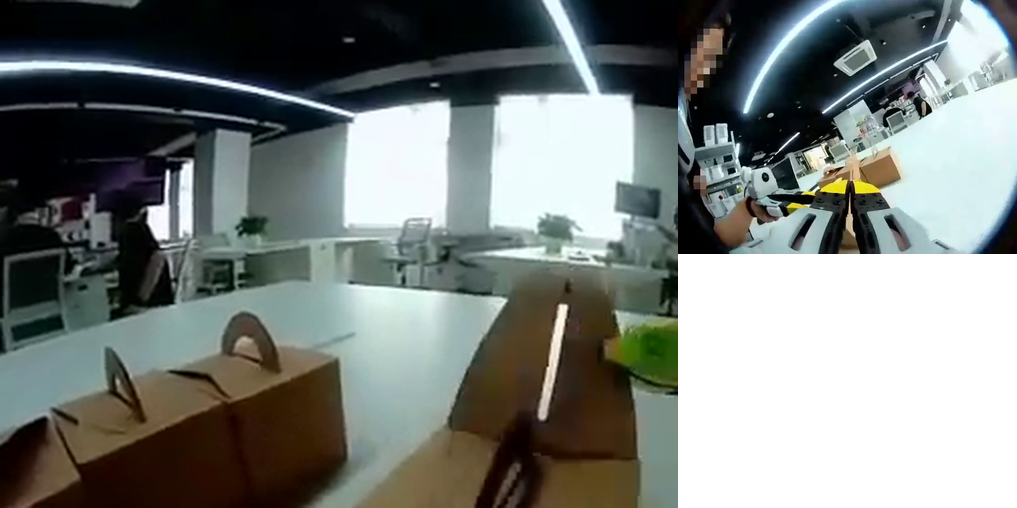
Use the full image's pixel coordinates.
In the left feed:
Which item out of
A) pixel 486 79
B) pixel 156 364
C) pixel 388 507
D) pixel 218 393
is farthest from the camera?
pixel 486 79

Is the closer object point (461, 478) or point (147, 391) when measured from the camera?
point (461, 478)

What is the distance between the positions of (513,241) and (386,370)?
13.678 ft

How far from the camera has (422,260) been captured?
4.55m

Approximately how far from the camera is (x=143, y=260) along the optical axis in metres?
2.23

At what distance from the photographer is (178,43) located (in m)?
3.26

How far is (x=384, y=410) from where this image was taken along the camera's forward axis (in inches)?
15.43

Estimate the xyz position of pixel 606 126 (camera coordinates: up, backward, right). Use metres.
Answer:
(1.499, -3.729, 2.652)

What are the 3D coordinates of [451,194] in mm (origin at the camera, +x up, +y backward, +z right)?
(698, -4762, 1251)

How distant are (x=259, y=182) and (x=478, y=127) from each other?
3.46m

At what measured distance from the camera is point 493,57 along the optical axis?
3614mm

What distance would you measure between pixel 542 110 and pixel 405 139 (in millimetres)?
1683

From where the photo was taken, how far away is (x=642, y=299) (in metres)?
1.97

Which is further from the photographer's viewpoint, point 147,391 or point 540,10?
point 540,10

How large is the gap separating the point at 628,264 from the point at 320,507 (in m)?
2.28

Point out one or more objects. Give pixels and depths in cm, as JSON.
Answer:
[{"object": "white table", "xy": [412, 353], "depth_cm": 56.4}]

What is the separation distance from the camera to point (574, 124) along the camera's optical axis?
3937 mm

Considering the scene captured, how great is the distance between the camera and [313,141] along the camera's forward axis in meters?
5.92
